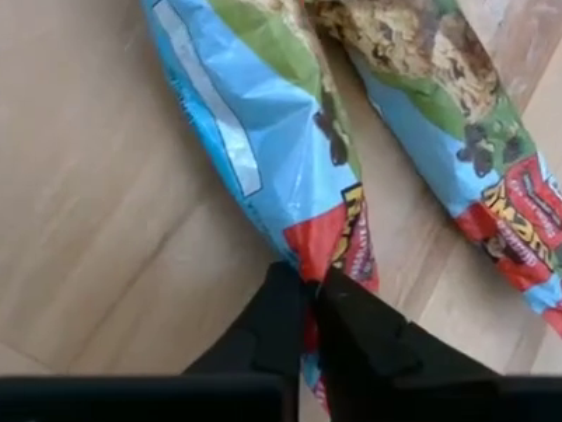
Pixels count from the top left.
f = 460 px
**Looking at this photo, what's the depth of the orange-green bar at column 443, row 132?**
12.1 cm

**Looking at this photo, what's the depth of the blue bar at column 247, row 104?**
9.3 cm

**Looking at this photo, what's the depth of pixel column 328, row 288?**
9.0 cm

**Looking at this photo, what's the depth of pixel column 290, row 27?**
9.6 cm

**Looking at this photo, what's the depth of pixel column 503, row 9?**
16.2 cm

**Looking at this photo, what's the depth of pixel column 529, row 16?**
16.7 cm

